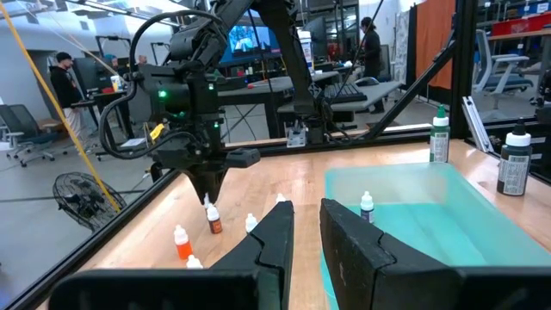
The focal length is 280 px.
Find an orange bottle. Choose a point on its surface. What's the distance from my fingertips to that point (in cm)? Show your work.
Where the fingertips would meet: pixel (303, 207), depth ≈ 11.0 cm
Orange bottle: pixel (182, 242), depth ≈ 38.5 cm
Forward = object depth - fingertip depth = 38.5 - 11.0 = 27.5 cm
Right of the fingertips ≈ -14.2 cm
Down from the fingertips ≈ 9.7 cm
Total distance = √(forward² + right² + down²) = √(27.5² + (-14.2)² + 9.7²) = 32.4 cm
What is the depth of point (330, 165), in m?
0.647
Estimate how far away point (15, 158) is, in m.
4.070
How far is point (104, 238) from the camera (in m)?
0.458
